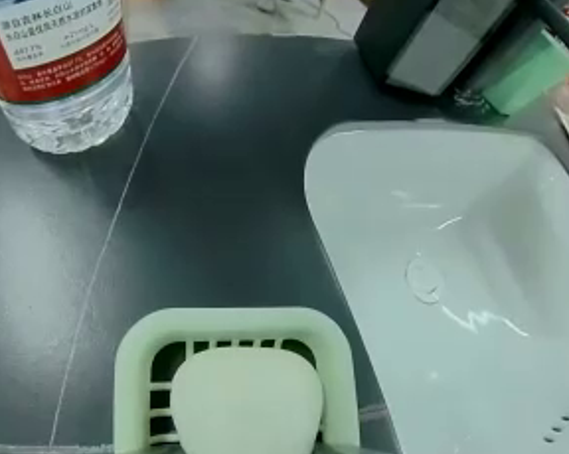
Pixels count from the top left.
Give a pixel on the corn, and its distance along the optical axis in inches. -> no corn in view
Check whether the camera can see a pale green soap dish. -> yes
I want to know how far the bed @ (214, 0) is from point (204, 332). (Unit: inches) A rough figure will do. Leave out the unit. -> not visible
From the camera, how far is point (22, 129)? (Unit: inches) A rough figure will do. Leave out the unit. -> 5
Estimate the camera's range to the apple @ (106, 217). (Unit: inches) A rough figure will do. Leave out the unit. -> apple not found
